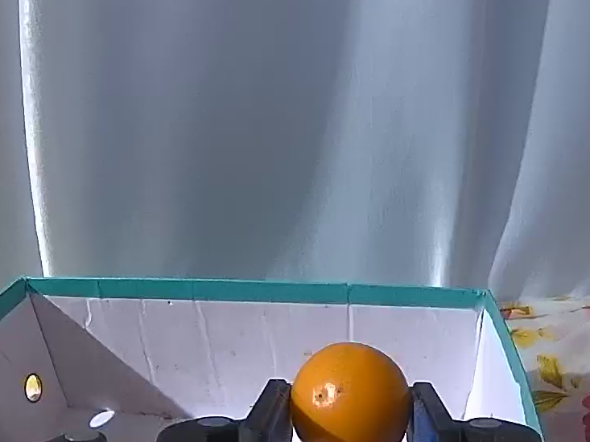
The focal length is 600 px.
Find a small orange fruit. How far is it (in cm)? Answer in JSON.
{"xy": [349, 397], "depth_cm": 12.2}
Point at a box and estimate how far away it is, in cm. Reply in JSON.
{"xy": [117, 357], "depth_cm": 36.0}
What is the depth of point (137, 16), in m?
0.333
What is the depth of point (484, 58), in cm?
38.0
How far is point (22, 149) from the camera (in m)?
0.369
